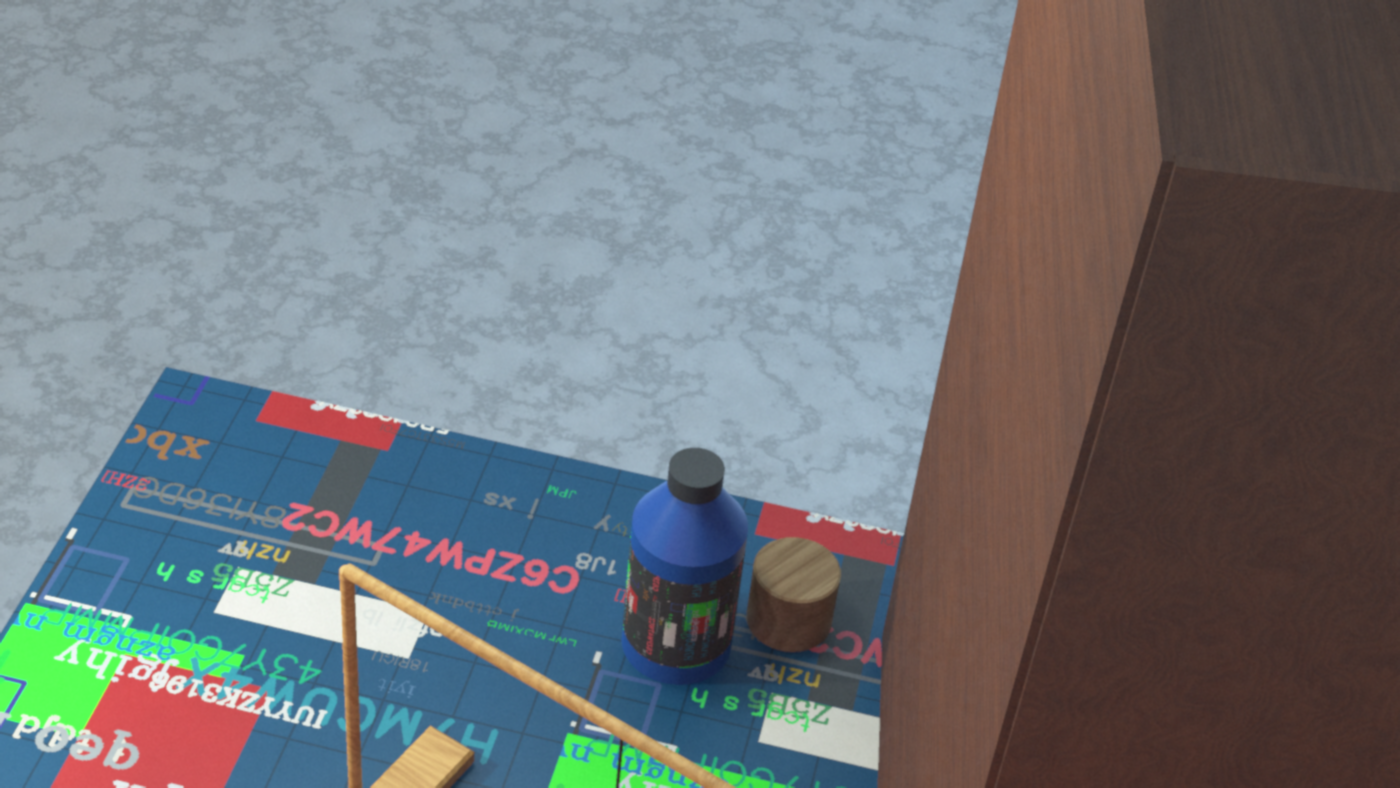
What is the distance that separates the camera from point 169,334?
2.702 meters

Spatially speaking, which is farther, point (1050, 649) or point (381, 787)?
point (381, 787)

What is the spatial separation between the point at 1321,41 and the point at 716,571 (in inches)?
23.36

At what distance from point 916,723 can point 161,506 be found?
1.662 feet

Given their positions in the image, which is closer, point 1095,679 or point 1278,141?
point 1278,141

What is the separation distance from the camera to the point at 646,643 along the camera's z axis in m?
1.233

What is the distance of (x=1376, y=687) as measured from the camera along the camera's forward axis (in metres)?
0.745

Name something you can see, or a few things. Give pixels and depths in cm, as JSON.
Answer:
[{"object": "bottle", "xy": [684, 572], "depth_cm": 118.4}]

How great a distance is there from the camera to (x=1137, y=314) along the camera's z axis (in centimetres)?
64.3

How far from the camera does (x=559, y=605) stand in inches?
50.56

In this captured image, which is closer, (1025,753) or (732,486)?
(1025,753)

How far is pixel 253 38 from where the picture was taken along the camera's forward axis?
316.7cm

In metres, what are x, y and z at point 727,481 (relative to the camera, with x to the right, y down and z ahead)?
(0.032, 0.103, 2.598)

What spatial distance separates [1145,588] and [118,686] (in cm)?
68.5

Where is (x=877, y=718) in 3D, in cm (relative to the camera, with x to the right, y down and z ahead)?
(10.0, 18.3, 124.3)

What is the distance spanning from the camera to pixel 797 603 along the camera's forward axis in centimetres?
124.3

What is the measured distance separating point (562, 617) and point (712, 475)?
0.534 feet

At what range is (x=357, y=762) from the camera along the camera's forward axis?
1.096 metres
